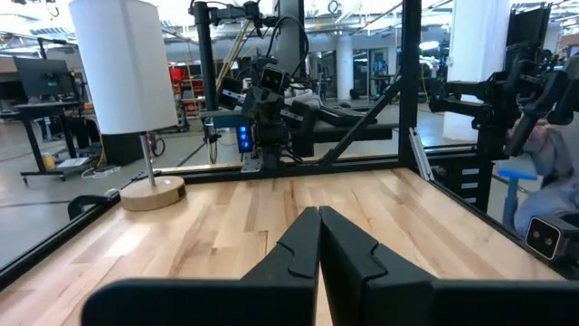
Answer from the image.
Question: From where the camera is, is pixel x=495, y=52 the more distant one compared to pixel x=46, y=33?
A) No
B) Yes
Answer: A)

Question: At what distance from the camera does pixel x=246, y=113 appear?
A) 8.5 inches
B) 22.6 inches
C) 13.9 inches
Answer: B)

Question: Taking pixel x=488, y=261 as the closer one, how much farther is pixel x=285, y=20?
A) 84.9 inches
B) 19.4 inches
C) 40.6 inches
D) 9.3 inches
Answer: B)

